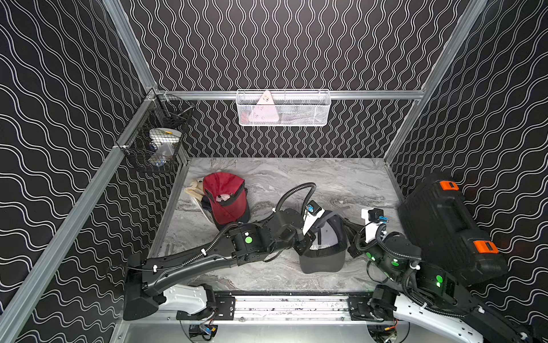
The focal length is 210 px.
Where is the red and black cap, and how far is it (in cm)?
(225, 195), 95.3 cm
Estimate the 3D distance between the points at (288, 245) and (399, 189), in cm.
89.9
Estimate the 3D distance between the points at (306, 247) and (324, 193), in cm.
55.4
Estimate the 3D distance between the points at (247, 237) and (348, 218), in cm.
66.2
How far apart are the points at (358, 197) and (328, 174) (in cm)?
19.8
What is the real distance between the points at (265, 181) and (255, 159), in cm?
18.5
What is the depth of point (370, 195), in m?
1.078
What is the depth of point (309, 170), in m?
1.182
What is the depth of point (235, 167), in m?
1.191
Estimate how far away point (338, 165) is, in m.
1.204
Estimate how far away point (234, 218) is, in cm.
93.7
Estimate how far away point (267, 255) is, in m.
0.490
